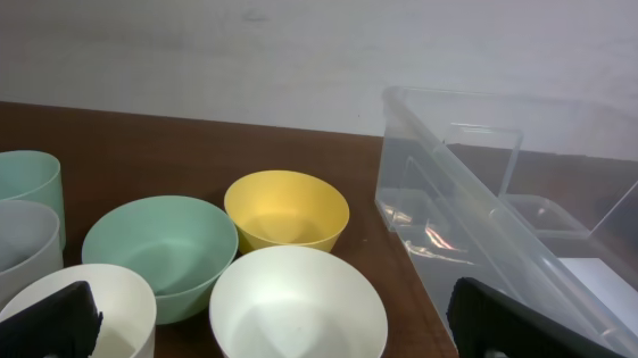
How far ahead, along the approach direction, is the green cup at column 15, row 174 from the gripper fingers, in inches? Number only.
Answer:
8.1
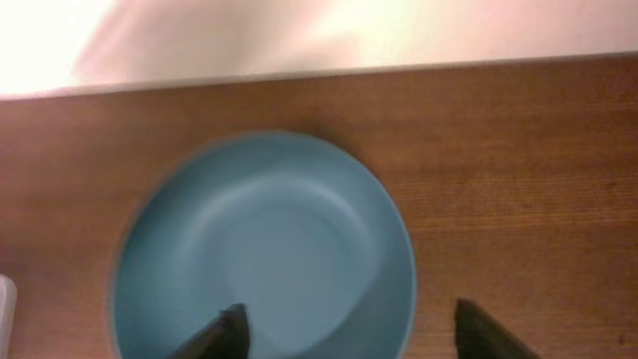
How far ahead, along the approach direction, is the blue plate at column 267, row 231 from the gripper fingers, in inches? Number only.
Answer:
6.8
